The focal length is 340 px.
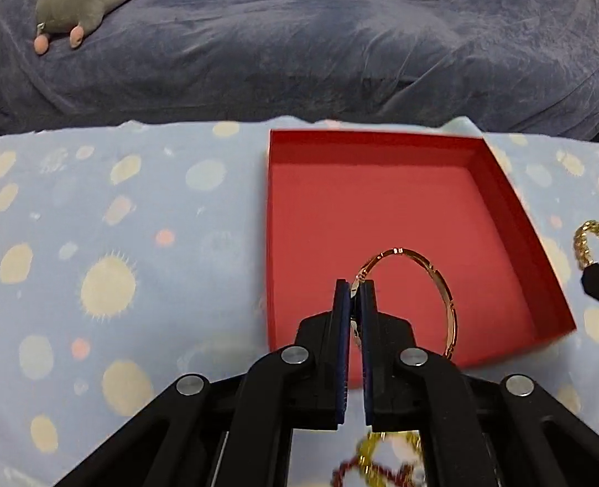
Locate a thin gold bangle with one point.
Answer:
(443, 292)

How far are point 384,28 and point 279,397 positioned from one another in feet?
2.92

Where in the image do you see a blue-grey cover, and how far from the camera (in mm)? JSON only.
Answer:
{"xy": [327, 7], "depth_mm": 754}

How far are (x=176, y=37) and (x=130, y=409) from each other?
79.9 centimetres

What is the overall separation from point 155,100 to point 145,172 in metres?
0.55

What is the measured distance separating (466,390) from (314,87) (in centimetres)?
82.1

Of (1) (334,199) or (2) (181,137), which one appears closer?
(1) (334,199)

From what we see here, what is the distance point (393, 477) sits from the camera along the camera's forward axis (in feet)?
0.64

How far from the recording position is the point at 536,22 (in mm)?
773

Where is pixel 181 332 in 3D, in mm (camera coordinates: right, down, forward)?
(-96, 72, 255)

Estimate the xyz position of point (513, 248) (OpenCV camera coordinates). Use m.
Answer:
(0.211, 0.010, 0.291)

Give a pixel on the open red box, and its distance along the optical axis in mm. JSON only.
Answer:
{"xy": [498, 173], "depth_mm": 310}

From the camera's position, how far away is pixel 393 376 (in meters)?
0.07

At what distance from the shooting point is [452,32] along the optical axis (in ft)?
2.50

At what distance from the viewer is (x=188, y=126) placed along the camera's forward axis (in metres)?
0.40

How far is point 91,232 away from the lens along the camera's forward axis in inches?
11.87

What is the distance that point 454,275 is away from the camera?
29.0cm

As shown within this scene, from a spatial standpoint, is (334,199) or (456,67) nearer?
(334,199)

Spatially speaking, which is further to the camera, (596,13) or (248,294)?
(596,13)

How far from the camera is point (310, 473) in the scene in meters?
0.20
